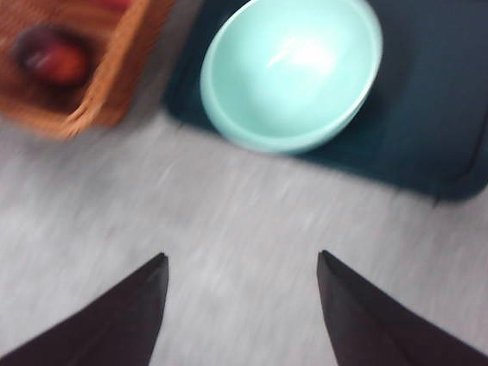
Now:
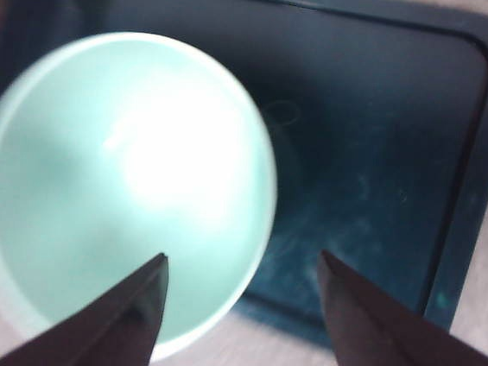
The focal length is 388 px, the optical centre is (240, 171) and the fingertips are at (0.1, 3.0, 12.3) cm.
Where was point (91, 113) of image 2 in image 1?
[260, 43]
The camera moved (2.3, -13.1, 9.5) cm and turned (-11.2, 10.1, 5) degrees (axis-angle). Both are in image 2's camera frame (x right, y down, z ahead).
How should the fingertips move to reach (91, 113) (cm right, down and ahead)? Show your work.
Same point in image 1: (260, 43)
Lens distortion: small
Corrected for the turn = (260, 43) rotated by (11.2, -10.1, -5) degrees = (174, -48)
Parallax in y = -48 - 113 = -161 px
Pixels from centre = -48 - 171 = -219 px
Depth = (focal length * move down - pixels from centre * move ahead) / parallax = (388 * (-13.1) - (-219) * 9.5) / (-161) = (-5082.8 - (-2080.5)) / (-161) = -3002.3 / (-161) = 18.6 cm
Right of the camera = (x - centre x) * depth / focal length = (91 - 240) * 18.6 / 388 = -7.1 cm
Down from the camera = (y - centre y) * depth / focal length = (113 - 171) * 18.6 / 388 = -2.8 cm
From the fingertips = (right, down, depth) - fingertips = (-7.1, -2.8, 18.6) - (0.1, 3.0, 12.3) = (-7.2, -5.8, 6.3) cm
Is that point where the fingertips would close? no
